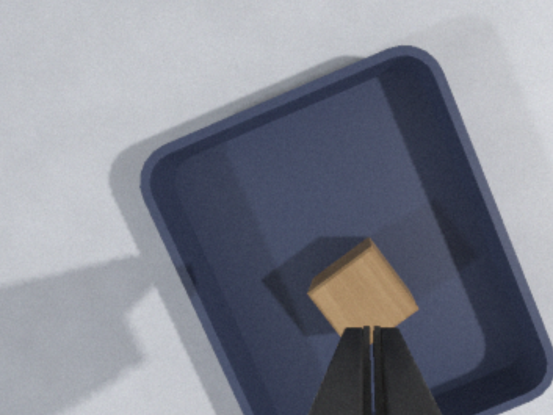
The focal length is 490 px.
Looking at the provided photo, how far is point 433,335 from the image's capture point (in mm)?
258

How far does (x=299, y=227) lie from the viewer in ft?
0.875

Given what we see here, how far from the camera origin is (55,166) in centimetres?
28.9

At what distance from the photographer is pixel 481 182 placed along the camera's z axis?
218 mm

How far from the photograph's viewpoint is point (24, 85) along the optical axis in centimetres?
28.9

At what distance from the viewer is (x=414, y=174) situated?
25.5cm

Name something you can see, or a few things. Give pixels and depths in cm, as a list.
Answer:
- tray (318, 202): 26.4 cm
- cube (362, 292): 22.6 cm
